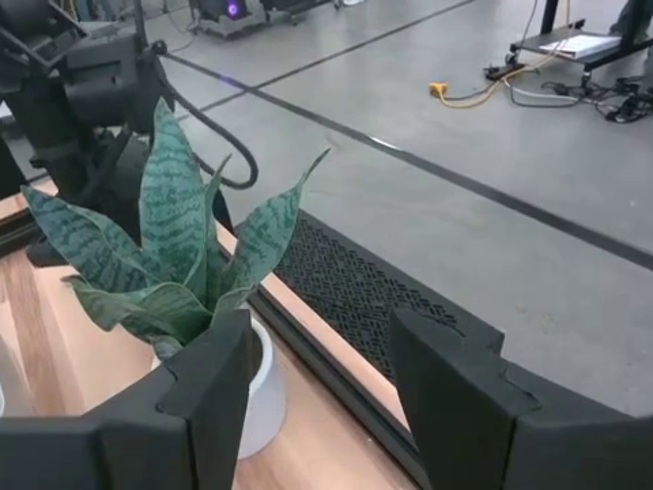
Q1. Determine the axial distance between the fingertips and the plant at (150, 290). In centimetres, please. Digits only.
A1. 9.0

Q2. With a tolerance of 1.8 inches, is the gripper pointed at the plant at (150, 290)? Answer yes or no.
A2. No

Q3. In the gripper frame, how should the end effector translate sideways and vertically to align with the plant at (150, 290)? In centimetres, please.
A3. left 7.0; down 3.6

